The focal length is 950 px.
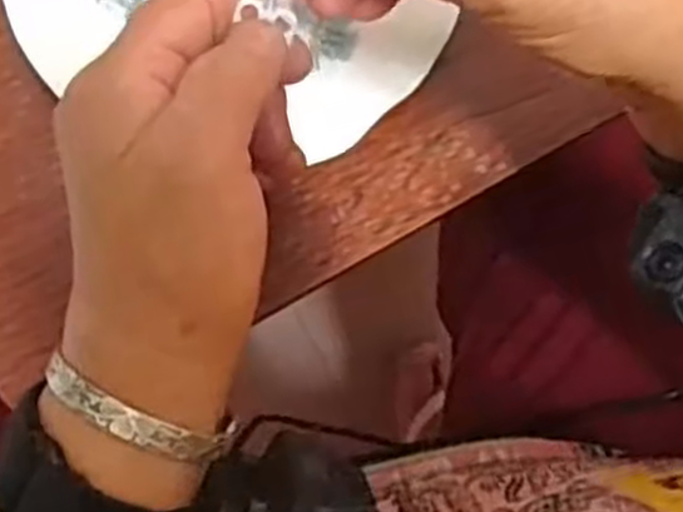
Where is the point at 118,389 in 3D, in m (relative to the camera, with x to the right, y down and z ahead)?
(-0.057, 0.034, 0.245)

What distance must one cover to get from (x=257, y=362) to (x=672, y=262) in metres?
0.655

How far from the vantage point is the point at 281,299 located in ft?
1.223

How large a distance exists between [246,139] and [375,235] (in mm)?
149

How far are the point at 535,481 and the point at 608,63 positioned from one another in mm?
145

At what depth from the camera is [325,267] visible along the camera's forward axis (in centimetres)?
37.8

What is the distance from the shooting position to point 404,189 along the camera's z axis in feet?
1.271

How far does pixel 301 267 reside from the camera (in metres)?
0.377

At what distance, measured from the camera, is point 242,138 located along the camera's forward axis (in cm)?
24.1

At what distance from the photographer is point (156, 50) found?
0.799 ft

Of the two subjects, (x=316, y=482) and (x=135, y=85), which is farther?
(x=316, y=482)

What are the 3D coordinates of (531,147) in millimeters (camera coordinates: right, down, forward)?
(77, -45, 393)

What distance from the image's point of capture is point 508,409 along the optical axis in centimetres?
51.4

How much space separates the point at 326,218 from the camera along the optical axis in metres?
0.381

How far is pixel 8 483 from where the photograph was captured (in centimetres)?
24.8

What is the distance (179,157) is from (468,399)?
34.4cm

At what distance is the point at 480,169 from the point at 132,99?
0.189 metres

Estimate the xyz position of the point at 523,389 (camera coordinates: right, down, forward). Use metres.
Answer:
(0.092, 0.067, 0.510)

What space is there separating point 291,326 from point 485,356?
0.399 metres
